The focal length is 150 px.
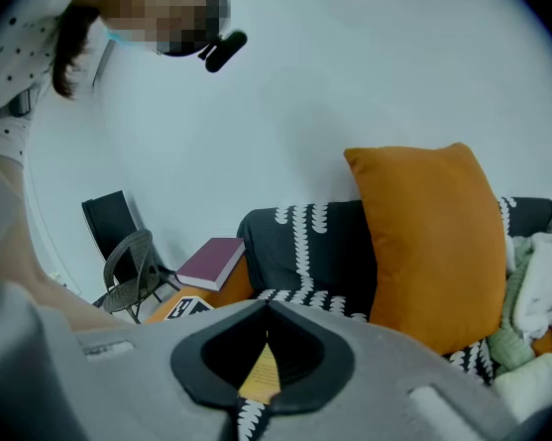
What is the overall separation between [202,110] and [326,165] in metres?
0.561

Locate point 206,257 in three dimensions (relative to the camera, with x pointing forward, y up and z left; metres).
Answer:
(0.460, -0.121, 0.230)

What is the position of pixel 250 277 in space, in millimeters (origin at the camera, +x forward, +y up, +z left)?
(573, -231, 102)

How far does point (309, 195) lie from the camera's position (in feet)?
1.662

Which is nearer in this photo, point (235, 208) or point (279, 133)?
point (279, 133)

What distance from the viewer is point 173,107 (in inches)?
22.19

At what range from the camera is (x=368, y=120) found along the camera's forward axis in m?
0.352

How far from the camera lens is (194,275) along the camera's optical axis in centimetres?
38.5

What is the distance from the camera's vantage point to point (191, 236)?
0.882m

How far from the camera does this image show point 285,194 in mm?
539

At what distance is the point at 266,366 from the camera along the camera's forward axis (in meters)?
0.303

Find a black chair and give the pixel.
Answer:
(117, 252)

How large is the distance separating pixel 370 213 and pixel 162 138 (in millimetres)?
1031

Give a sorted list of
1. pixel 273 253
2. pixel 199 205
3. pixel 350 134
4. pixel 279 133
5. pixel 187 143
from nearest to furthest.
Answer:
pixel 350 134
pixel 279 133
pixel 273 253
pixel 187 143
pixel 199 205

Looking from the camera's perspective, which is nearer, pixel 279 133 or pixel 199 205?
pixel 279 133

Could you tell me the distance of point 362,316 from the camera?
36.8 cm

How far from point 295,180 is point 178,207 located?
2.424 ft

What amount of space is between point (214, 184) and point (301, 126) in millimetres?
442
